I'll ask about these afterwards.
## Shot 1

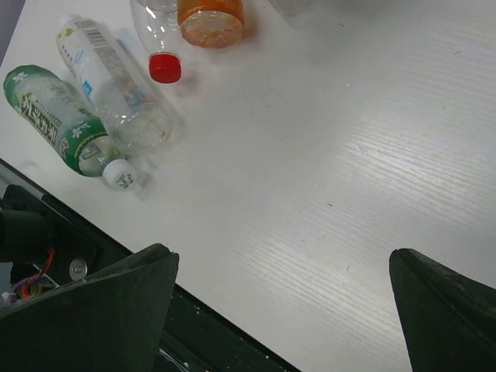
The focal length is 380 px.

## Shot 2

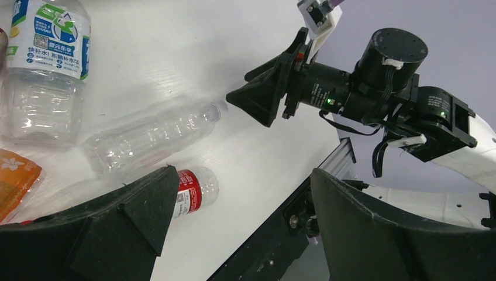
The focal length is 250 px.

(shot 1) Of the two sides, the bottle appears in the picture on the left.
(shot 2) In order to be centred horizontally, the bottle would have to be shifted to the right.
